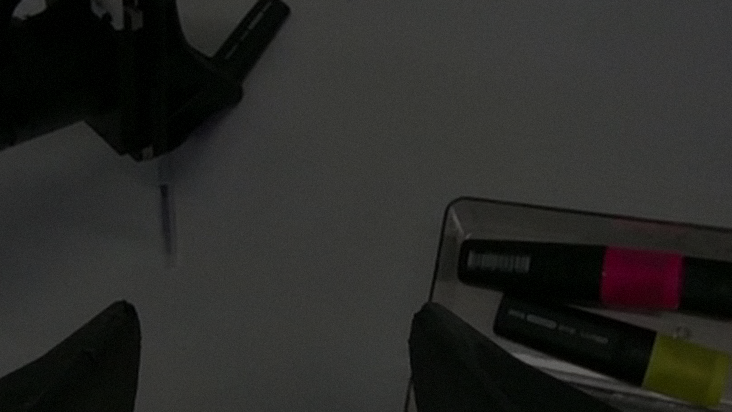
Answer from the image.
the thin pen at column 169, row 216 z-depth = 456 millimetres
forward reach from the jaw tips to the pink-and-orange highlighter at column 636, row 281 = 107 millimetres
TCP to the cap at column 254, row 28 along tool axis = 312 millimetres
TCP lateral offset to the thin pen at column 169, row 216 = left by 71 millimetres
